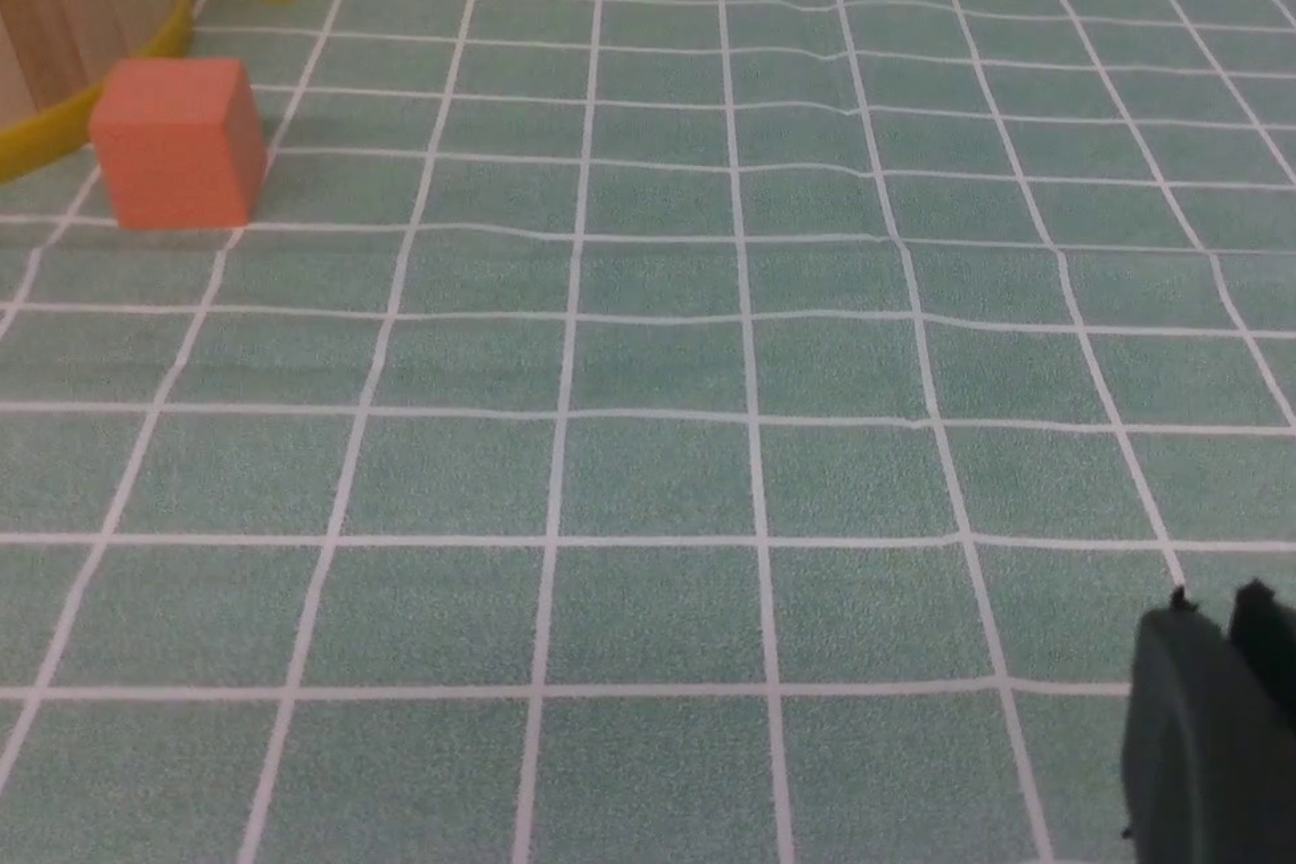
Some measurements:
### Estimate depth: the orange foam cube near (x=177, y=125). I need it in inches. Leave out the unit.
12.8

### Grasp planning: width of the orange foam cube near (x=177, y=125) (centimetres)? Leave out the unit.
4.6

